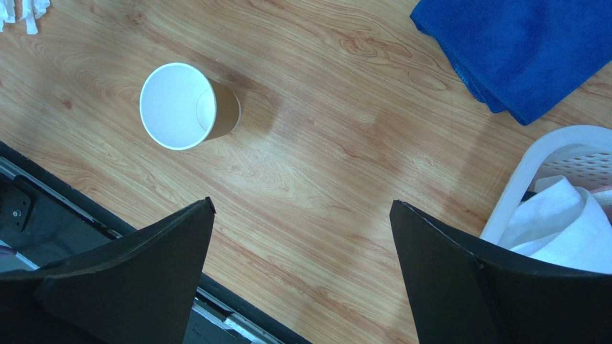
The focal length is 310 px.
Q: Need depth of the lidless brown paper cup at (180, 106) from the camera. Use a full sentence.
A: Relative to the camera, the lidless brown paper cup at (180, 106) sits at a depth of 36.8 centimetres.
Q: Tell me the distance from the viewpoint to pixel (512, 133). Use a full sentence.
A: The range from the camera to pixel (512, 133) is 32.8 centimetres.
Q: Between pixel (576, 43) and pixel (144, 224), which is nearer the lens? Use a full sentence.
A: Pixel (144, 224) and pixel (576, 43) differ in depth, and the closer of them is pixel (576, 43).
